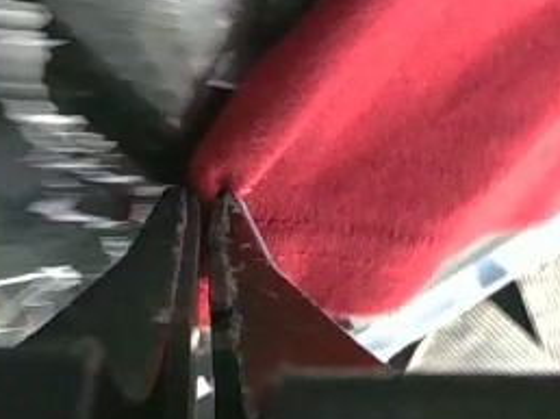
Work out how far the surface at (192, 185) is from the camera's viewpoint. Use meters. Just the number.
0.144
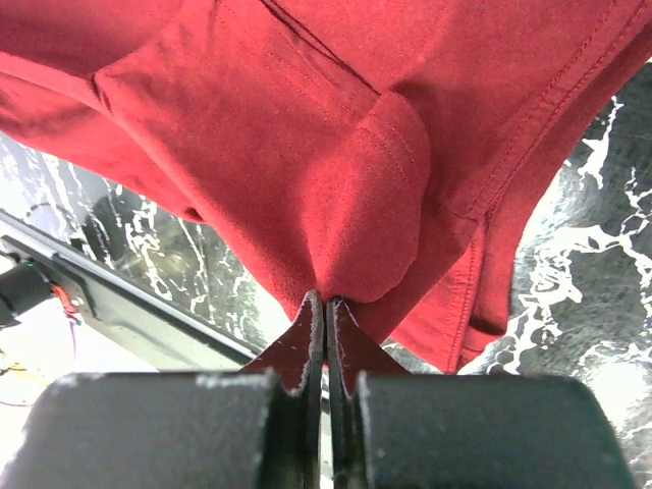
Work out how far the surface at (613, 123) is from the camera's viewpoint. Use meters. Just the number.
0.157
